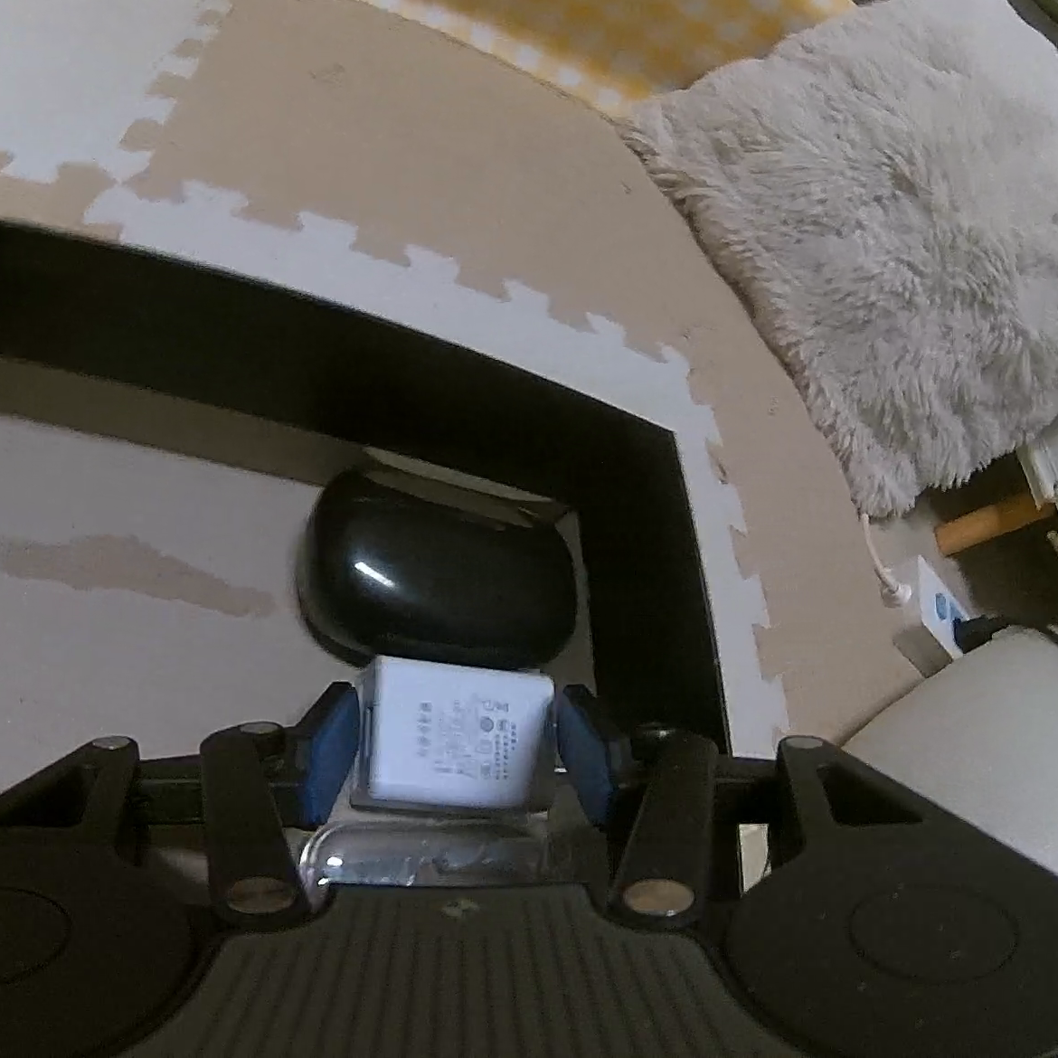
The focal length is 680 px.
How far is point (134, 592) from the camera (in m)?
0.152
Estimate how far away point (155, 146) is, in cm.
21.8
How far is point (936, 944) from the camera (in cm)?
4.3
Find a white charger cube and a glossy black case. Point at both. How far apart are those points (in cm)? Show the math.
White charger cube: pixel (452, 742), depth ≈ 15.1 cm
Glossy black case: pixel (439, 584), depth ≈ 16.6 cm
Difference across the image ≈ 3.6 cm
Depth difference = 16.6 - 15.1 = 1.5 cm
Total distance = √(difference across the image² + depth difference²) = √(3.6² + 1.5²) = 3.9 cm
